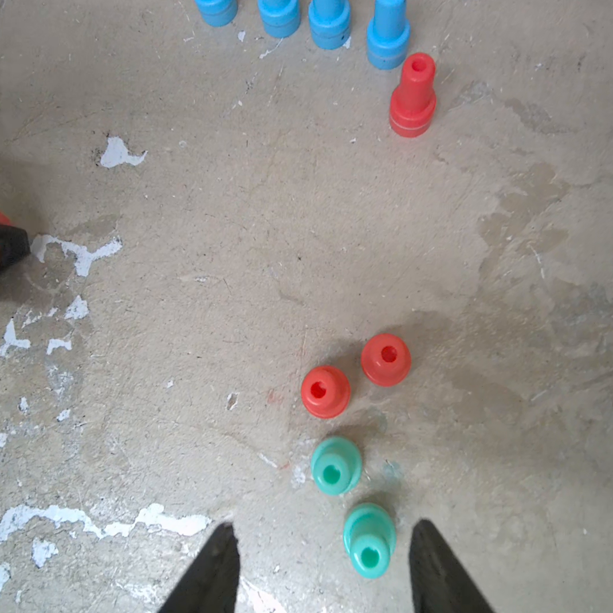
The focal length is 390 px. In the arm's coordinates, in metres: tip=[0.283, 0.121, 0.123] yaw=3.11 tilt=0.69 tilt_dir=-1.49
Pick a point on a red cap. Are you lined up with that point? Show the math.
Red cap: at (386, 357)
Spot straight below the gripper: (339, 488)
Error right in the picture: about 0.022 m
Error up in the picture: about 0.055 m
Picture right, in the arm's axes = (cos(yaw), sin(yaw)) = (cos(3.11), sin(3.11)) = (-1.000, 0.032)
Picture up, in the arm's axes = (-sin(yaw), cos(yaw)) = (-0.032, -1.000)
Move = error right * picture right + error up * picture up = 0.022 * (-1.000, 0.032) + 0.055 * (-0.032, -1.000) = (-0.024, -0.054) m
Goal = tip + move = (0.283, 0.121) + (-0.024, -0.054) = (0.259, 0.067) m
Distance to move = sqrt((-0.024)^2 + (-0.054)^2) = 0.059 m
Lined up (within 0.02 m)? 0.059 >= 0.02, so no
